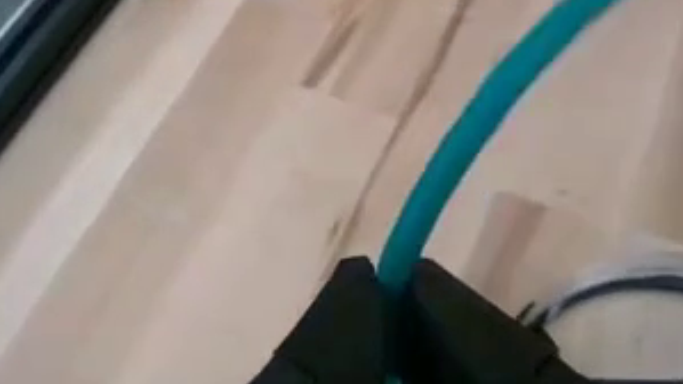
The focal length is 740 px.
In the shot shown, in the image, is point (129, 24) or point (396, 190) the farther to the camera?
point (129, 24)

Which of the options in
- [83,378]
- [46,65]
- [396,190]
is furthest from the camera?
[46,65]

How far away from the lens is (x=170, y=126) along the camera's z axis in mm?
294

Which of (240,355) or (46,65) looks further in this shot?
(46,65)

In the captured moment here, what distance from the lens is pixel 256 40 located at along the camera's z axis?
0.313 m

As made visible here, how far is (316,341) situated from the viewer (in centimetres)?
7.7

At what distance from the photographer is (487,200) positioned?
0.269 meters

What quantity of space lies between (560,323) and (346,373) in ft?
0.627

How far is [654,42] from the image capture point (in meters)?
0.300

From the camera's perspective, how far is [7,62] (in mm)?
289

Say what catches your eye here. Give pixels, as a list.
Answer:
- teal cord (569, 24)

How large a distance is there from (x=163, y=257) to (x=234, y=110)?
6.7 cm

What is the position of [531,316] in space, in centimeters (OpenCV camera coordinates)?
(6.2, 4.1, 24.8)

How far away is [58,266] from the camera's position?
266 millimetres

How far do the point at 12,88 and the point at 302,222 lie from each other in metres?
0.130

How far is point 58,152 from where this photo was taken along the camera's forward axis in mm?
290

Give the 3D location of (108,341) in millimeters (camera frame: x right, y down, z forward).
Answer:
(-80, 51, 251)

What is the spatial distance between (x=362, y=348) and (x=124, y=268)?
0.205 m
